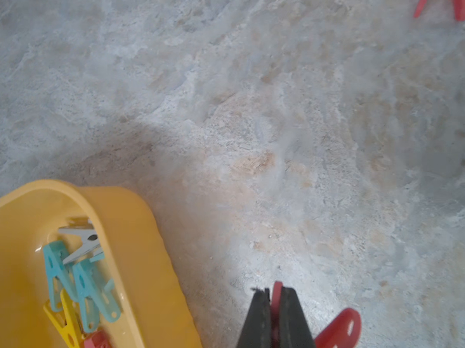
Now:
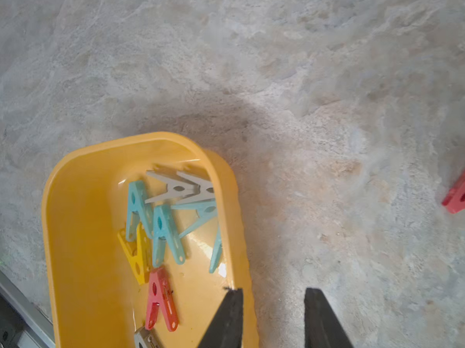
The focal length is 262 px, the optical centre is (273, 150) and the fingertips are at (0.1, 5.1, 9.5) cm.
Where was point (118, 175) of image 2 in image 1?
[33, 242]
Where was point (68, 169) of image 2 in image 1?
out of view
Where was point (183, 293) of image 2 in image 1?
out of view
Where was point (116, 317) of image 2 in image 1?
out of view
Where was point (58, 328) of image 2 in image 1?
out of view
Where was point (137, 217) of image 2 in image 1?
[59, 283]
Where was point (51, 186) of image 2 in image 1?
out of view
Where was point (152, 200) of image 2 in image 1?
[71, 258]
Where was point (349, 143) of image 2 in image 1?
[256, 135]
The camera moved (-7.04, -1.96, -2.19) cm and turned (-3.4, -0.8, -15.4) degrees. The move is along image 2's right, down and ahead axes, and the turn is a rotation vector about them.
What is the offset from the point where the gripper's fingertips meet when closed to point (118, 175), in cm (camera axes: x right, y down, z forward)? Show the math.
Same point in image 1: (33, 242)
Lens distortion: small
With the camera's turn undone = (33, 242) rotated by (3.4, 0.8, 15.4) degrees = (29, 160)
Parallax in x = 29 − 118 = -89 px
Pixels from centre = 29 − 273 = -244 px
Depth = (focal length × move right − pixels from centre × move ahead) / parallax = (262 × (-7.04) − (-244) × (-2.19)) / (-89) = (-1844.48 − 534.36) / (-89) = -2378.84 / (-89) = 26.7 cm
Right of the camera = (x − centre x) × depth / focal length = (118 − 273) × 26.7 / 262 = -15.8 cm
Down from the camera = (y − centre y) × depth / focal length = (175 − 150) × 26.7 / 262 = 2.5 cm
Offset = (right, down, depth) − fingertips = (-15.8, 2.5, 26.7) − (0.1, 5.1, 9.5) = (-15.9, -2.6, 17.2) cm
Between the fingers? no
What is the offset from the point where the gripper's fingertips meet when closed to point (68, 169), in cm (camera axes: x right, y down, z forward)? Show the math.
Same point in image 1: out of view, so can't triangulate
Depth ≈ 21.8 cm
Right of the camera = (x − centre x) × depth / focal length = (68 − 273) × 21.8 / 262 = -17.1 cm
Down from the camera = (y − centre y) × depth / focal length = (169 − 150) × 21.8 / 262 = 1.6 cm
Offset = (right, down, depth) − fingertips = (-17.1, 1.6, 21.8) − (0.1, 5.1, 9.5) = (-17.2, -3.5, 12.3) cm
Between the fingers? no
